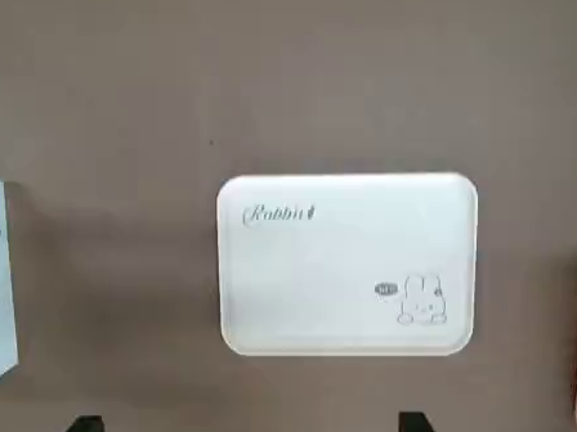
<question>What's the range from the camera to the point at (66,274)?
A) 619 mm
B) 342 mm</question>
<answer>A</answer>
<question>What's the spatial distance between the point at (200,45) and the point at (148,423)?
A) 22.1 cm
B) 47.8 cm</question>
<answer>B</answer>
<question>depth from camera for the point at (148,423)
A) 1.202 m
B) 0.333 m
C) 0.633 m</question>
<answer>C</answer>
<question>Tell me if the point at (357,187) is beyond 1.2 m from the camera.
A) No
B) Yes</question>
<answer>A</answer>
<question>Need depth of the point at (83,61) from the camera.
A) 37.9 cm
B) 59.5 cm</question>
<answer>B</answer>
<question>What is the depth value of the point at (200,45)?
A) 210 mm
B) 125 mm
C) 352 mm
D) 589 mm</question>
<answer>D</answer>
